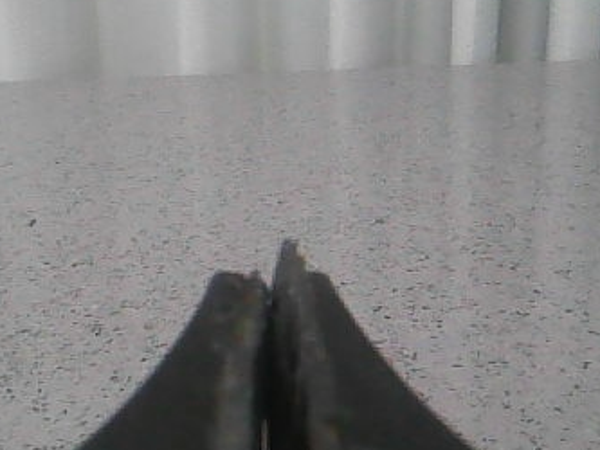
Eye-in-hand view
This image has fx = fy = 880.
Between pixel (x=597, y=63) and pixel (x=89, y=216), the more distant from the lens is pixel (x=597, y=63).
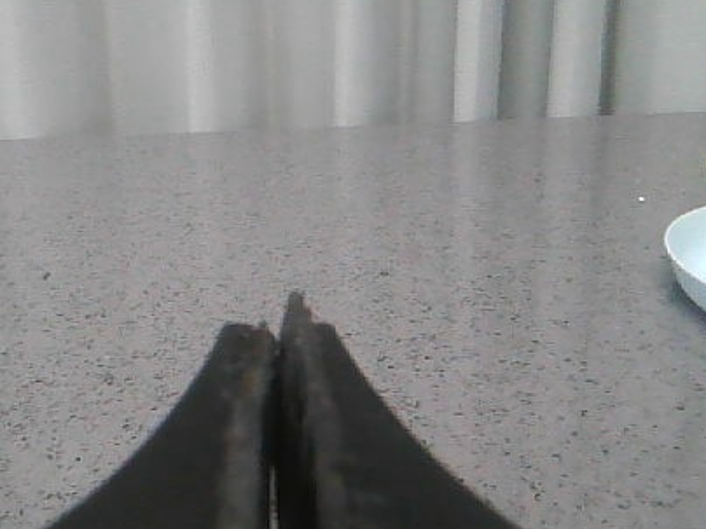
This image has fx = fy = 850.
Between pixel (x=215, y=102) and pixel (x=294, y=322), the more distant from the lens is pixel (x=215, y=102).
